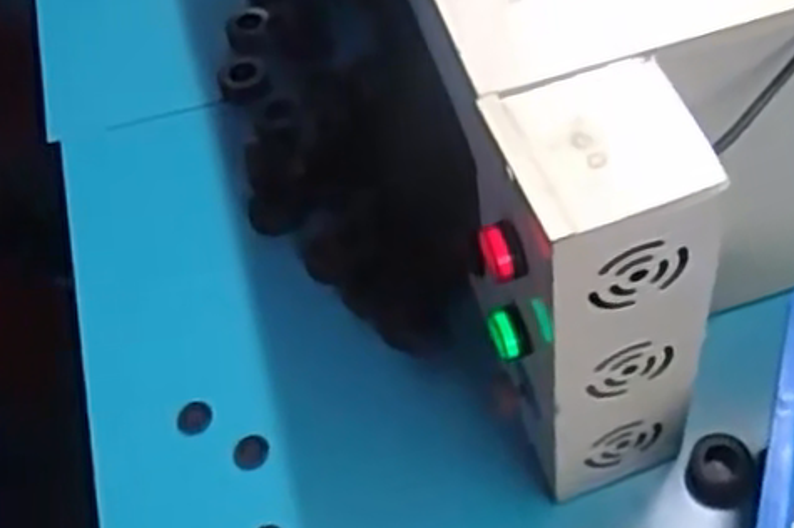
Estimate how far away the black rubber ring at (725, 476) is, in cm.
68.0
